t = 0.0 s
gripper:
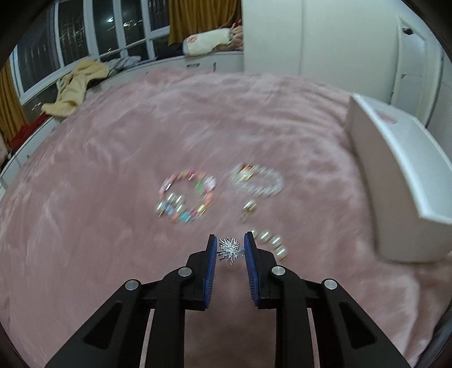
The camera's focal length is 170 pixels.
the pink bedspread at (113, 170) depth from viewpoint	24.3 cm
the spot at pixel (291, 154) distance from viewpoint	25.3 cm
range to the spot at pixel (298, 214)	19.2 cm
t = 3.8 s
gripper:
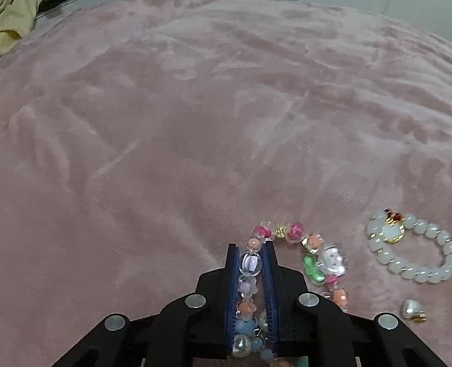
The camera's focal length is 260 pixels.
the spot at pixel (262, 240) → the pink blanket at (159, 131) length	11.9 cm
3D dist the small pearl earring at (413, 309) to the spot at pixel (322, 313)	9.4 cm
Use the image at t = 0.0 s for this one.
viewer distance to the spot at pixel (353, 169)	22.8 cm
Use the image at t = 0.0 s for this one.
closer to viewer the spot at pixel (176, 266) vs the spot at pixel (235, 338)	the spot at pixel (235, 338)
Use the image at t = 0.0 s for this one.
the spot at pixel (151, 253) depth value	17.0 cm
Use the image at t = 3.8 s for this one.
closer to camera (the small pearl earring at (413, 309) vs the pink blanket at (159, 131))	the small pearl earring
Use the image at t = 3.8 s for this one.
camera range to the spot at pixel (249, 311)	10.1 cm
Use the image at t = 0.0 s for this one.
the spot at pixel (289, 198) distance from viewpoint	20.7 cm
